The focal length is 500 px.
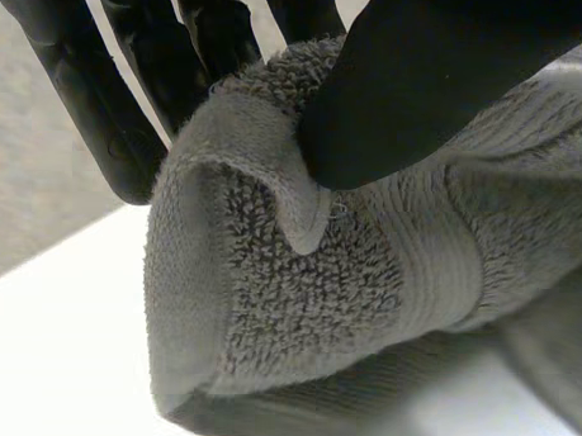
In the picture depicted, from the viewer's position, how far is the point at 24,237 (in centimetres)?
67.5

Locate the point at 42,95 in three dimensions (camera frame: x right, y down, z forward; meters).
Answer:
(-0.327, -0.161, 0.636)

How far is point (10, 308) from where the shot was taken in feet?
1.784

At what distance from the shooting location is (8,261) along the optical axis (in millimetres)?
674

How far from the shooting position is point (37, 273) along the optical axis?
610 mm

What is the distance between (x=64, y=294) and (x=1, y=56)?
327 mm

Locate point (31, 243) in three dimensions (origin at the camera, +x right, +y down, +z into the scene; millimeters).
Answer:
(-361, 36, 680)

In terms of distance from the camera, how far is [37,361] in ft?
1.330

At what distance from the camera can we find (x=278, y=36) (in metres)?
0.736

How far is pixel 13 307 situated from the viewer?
544 mm

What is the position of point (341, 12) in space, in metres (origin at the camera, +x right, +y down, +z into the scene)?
(0.079, -0.322, 0.765)

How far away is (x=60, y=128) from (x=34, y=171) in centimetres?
6.8

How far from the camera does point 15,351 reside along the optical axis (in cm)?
44.0

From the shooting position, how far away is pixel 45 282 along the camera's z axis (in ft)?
1.867
